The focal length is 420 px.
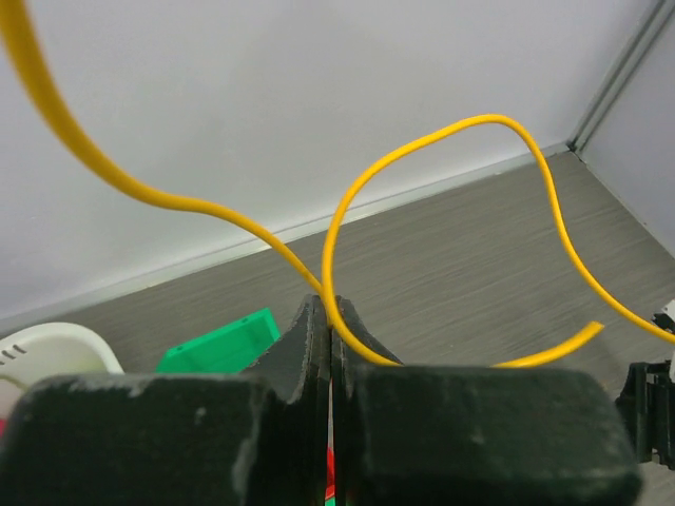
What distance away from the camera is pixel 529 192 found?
0.769 meters

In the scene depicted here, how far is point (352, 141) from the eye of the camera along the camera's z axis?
0.637 meters

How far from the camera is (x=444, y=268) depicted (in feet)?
2.243

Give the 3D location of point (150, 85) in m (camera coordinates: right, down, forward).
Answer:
(-0.209, -0.188, 0.455)

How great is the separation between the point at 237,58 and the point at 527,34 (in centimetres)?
42.1

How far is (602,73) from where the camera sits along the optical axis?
727 millimetres

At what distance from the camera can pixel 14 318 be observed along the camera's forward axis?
2.140 feet

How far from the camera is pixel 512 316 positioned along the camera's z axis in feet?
2.086

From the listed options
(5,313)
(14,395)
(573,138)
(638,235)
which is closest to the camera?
(14,395)

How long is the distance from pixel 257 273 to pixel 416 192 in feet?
1.074

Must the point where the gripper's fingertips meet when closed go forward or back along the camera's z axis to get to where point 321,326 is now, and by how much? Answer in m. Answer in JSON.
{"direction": "back", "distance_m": 0.038}

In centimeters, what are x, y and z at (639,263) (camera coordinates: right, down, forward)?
(50.3, 1.3, 68.4)

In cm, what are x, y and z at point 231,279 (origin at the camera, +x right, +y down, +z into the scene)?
(-17.5, 4.0, 67.7)

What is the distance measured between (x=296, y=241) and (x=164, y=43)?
36.8cm

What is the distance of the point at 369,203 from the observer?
760 millimetres

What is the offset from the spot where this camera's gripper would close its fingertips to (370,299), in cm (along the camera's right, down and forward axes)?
(5.4, 5.2, 50.5)

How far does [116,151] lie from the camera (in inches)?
19.76

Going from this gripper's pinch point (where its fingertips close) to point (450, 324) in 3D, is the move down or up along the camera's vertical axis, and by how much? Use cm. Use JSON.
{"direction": "down", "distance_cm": 8.7}

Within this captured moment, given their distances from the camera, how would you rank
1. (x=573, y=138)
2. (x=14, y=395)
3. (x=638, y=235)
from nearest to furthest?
(x=14, y=395), (x=638, y=235), (x=573, y=138)

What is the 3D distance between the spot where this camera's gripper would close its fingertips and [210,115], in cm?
43.9

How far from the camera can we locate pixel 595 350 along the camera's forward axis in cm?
60.5

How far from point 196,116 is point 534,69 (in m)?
0.526

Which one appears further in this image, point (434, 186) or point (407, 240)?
point (434, 186)

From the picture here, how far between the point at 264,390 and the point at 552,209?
81.8 cm

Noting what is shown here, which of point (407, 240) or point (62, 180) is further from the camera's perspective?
point (407, 240)

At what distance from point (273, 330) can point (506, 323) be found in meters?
0.353

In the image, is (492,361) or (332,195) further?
(332,195)
